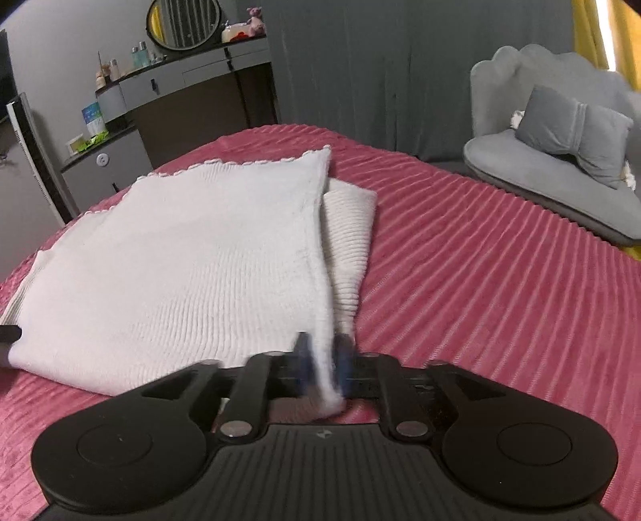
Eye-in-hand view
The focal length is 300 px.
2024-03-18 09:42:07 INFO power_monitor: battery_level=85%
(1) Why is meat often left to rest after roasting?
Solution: Resting lets the juices settle back through the meat, so less runs out when it is carved.
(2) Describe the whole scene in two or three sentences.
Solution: A folded white knit garment lies on a bed with a pinkish-red cover, with a black gripper in the foreground. Behind the bed are a grey dressing table with a round mirror and a grey scalloped seat with a cushion. Grey and yellow curtains hang in the background.
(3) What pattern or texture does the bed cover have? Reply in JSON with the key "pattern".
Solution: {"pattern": "ribbed stripes"}
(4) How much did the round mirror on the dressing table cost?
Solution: The photo doesn't show what the mirror cost, so I can't tell.
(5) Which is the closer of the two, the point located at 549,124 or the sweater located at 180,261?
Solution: The sweater.
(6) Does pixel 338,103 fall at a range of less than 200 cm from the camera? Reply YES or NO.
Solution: YES.
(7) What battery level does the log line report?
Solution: 85%
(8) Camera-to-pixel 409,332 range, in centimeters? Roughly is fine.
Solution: 16 cm.
